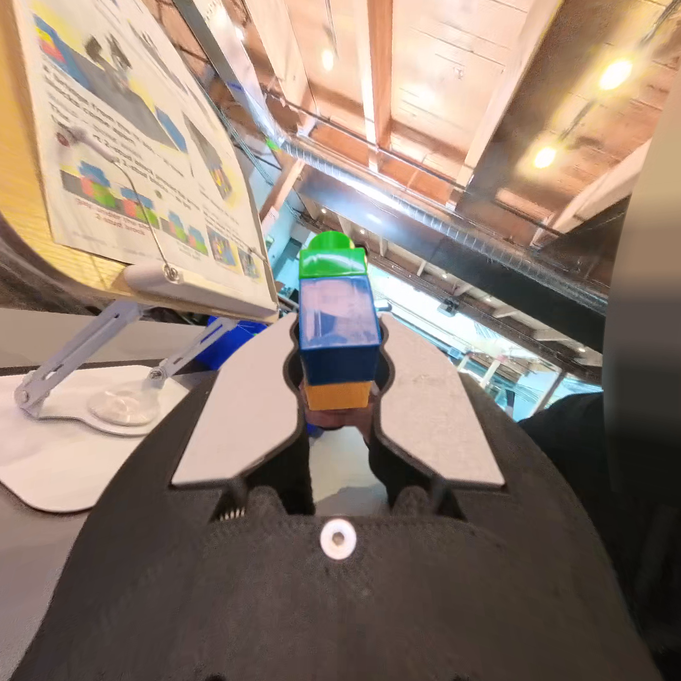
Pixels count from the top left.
- viewer distance to pixel (x=176, y=276): 200 mm
- closer: pixel (x=462, y=23) or pixel (x=172, y=73): pixel (x=172, y=73)
- distance camera to pixel (x=478, y=39): 2314 mm
- estimated 3D distance, pixel (x=462, y=23) to pixel (x=107, y=355): 3415 mm
- lens-to-pixel (x=107, y=355) distance: 398 mm
